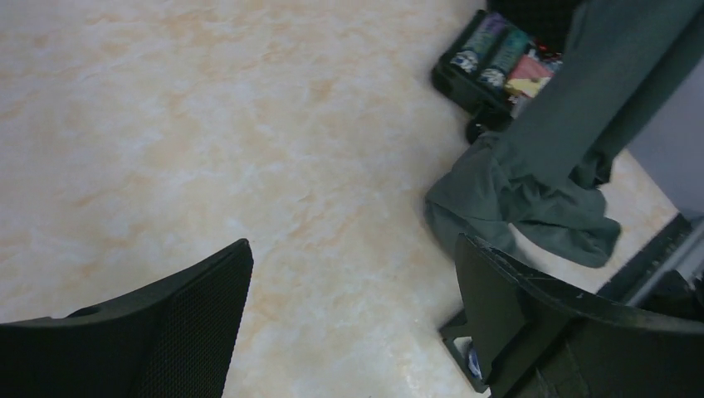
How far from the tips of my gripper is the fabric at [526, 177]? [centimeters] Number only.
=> 33.9
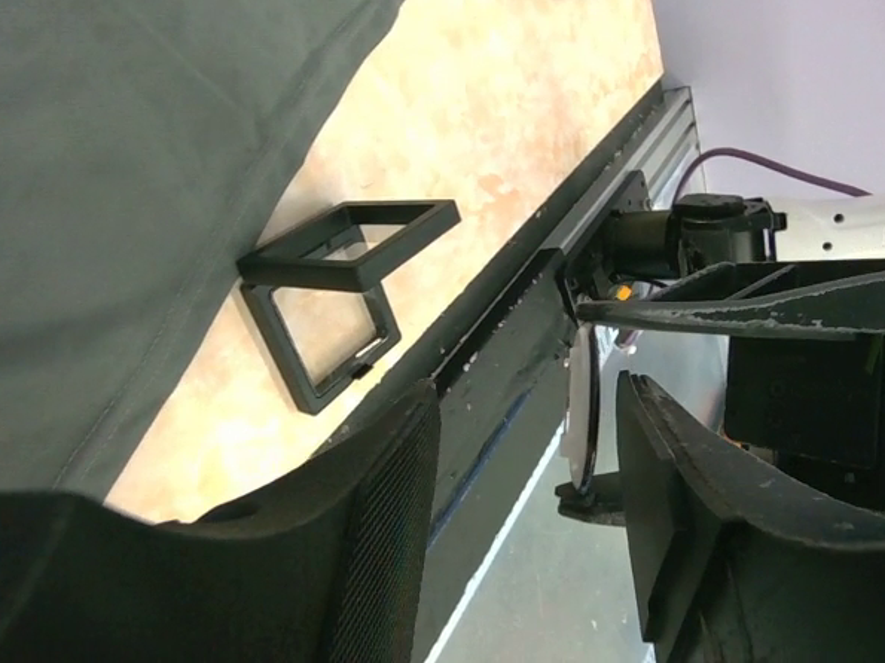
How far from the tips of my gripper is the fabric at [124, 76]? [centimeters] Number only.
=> 20.0
